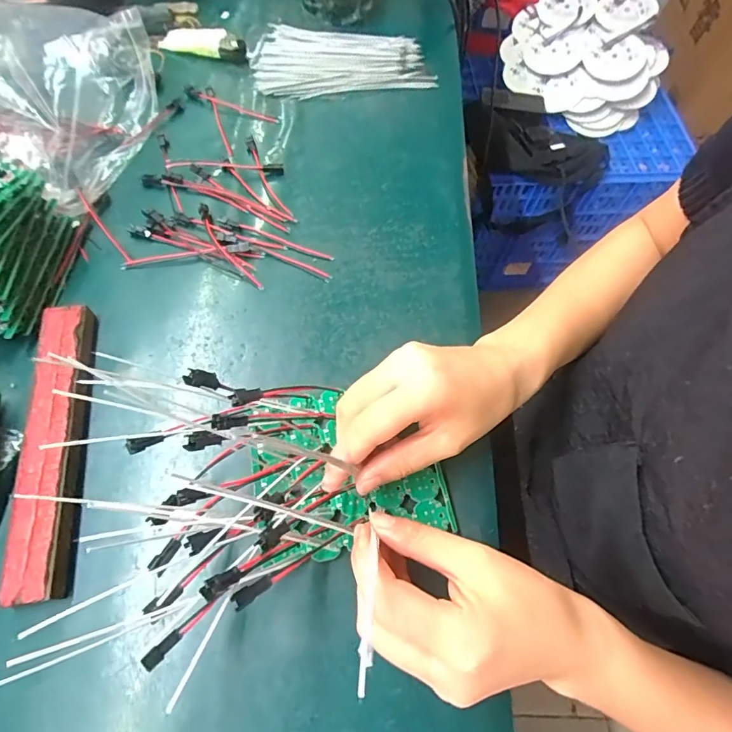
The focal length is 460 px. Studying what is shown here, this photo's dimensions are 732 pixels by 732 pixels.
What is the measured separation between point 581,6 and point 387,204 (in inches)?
37.70

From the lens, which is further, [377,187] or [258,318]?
[377,187]

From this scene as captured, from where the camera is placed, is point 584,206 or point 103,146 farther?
point 584,206

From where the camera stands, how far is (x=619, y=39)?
949mm

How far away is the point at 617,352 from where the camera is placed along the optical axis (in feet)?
0.937

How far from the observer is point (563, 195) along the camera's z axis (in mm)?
932

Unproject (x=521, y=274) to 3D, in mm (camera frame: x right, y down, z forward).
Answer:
(398, -235, 1177)

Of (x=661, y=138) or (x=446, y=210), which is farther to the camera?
(x=661, y=138)

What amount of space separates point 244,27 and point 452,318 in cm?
42.8

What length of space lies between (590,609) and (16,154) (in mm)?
499

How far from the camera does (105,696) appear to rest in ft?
0.814

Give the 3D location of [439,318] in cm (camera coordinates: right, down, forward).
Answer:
(5.7, -3.7, 36.0)

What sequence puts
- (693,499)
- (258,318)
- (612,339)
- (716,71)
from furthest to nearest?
(716,71) > (258,318) > (612,339) > (693,499)

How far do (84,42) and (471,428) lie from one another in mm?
403

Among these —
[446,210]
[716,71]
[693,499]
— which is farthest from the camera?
[716,71]

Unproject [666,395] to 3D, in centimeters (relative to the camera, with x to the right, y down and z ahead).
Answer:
(15.8, 1.6, 24.4)

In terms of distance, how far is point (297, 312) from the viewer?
0.361m

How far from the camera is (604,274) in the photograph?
1.127 feet

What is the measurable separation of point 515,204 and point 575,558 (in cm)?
77.4

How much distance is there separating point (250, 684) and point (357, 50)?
560 mm

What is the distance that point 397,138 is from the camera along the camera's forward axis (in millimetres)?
444

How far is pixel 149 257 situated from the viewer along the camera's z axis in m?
0.375

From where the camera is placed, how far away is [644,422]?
0.258m
